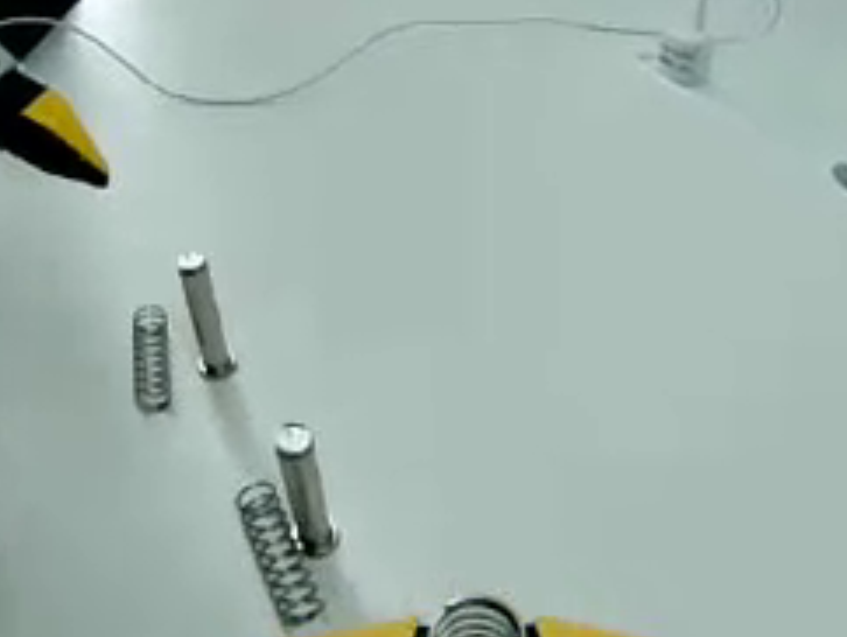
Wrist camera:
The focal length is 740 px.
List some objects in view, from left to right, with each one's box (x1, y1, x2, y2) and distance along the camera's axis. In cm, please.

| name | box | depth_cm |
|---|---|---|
| metal pin | [178, 252, 238, 378] | 26.0 |
| metal pin | [273, 424, 340, 556] | 20.8 |
| white power adapter | [654, 32, 714, 88] | 53.2 |

